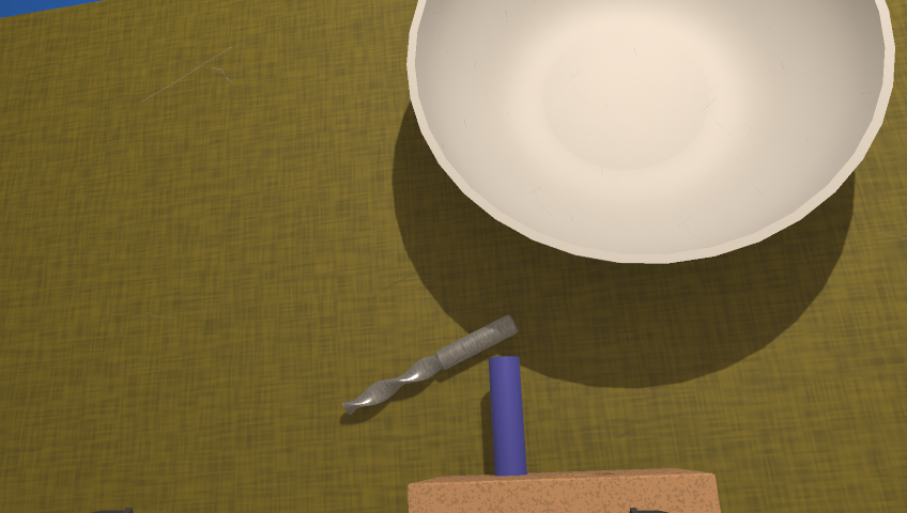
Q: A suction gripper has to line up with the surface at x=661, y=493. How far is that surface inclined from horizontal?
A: 0 degrees
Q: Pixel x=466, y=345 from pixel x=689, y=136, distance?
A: 11.7 centimetres
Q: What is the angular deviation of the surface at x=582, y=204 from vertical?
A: 62 degrees
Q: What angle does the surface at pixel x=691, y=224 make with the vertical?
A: 50 degrees
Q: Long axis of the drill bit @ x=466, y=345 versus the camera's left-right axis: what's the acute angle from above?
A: 26 degrees
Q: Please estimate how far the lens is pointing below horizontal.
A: 71 degrees
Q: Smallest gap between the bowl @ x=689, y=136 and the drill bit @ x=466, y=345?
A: 3.2 centimetres
